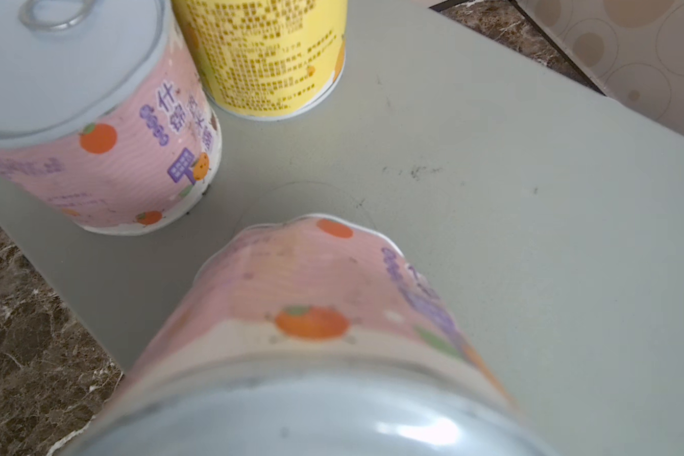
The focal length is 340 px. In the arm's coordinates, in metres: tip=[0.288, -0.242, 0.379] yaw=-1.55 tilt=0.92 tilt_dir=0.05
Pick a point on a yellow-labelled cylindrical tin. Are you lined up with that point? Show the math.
Yellow-labelled cylindrical tin: at (264, 25)
Going straight down, the gripper lands at: (303, 405)
Error right in the picture ≈ -0.010 m
Error up in the picture ≈ 0.108 m
Picture right, in the arm's axes = (cos(yaw), sin(yaw)) = (cos(-1.55), sin(-1.55)) = (0.021, -1.000)
Picture up, in the arm's axes = (-sin(yaw), cos(yaw)) = (1.000, 0.021)
Move = error right × picture right + error up × picture up = -0.010 × (0.021, -1.000) + 0.108 × (1.000, 0.021) = (0.108, 0.012) m
Target = tip + move = (0.288, -0.242) + (0.108, 0.012) = (0.396, -0.230) m
Distance to move = √(0.108² + 0.012²) = 0.109 m
Lined up (within 0.02 m)? 0.109 ≥ 0.02, so no
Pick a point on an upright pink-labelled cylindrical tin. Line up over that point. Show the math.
Upright pink-labelled cylindrical tin: at (72, 116)
Going straight down, the gripper lands at: (303, 405)
Error right in the picture ≈ -0.057 m
Error up in the picture ≈ 0.064 m
Picture right, in the arm's axes = (cos(yaw), sin(yaw)) = (cos(-1.55), sin(-1.55)) = (0.021, -1.000)
Picture up, in the arm's axes = (-sin(yaw), cos(yaw)) = (1.000, 0.021)
Move = error right × picture right + error up × picture up = -0.057 × (0.021, -1.000) + 0.064 × (1.000, 0.021) = (0.063, 0.058) m
Target = tip + move = (0.288, -0.242) + (0.063, 0.058) = (0.351, -0.184) m
Distance to move = √(0.063² + 0.058²) = 0.086 m
Lined up already (within 0.02 m)? 0.086 ≥ 0.02, so no
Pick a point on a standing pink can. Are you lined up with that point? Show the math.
Standing pink can: at (67, 84)
Going straight down, the gripper lands at: (303, 405)
Error right in the picture ≈ -0.060 m
Error up in the picture ≈ 0.075 m
Picture right, in the arm's axes = (cos(yaw), sin(yaw)) = (cos(-1.55), sin(-1.55)) = (0.021, -1.000)
Picture up, in the arm's axes = (-sin(yaw), cos(yaw)) = (1.000, 0.021)
Move = error right × picture right + error up × picture up = -0.060 × (0.021, -1.000) + 0.075 × (1.000, 0.021) = (0.074, 0.062) m
Target = tip + move = (0.288, -0.242) + (0.074, 0.062) = (0.362, -0.180) m
Distance to move = √(0.074² + 0.062²) = 0.097 m
Lined up (within 0.02 m)? 0.097 ≥ 0.02, so no
